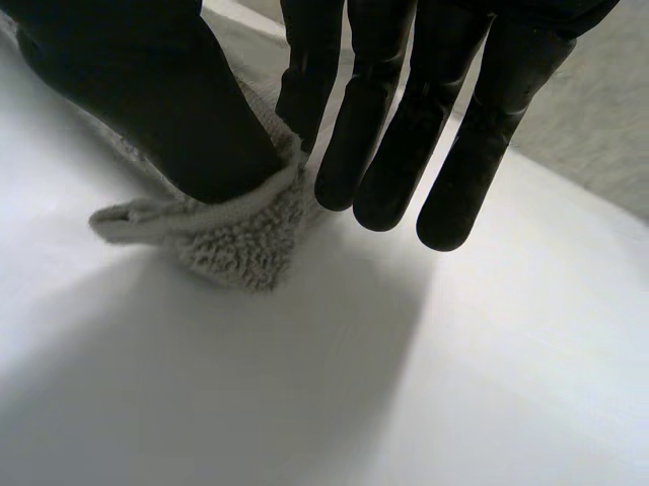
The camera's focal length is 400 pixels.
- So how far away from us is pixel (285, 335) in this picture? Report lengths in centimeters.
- 24.6 cm.
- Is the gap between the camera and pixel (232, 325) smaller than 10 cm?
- No.
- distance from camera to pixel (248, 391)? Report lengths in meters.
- 0.215 m.
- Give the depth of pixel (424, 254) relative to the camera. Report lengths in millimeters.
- 349 mm.
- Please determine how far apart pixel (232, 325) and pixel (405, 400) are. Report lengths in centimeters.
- 11.6 cm.
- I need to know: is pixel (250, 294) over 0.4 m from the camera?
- No.
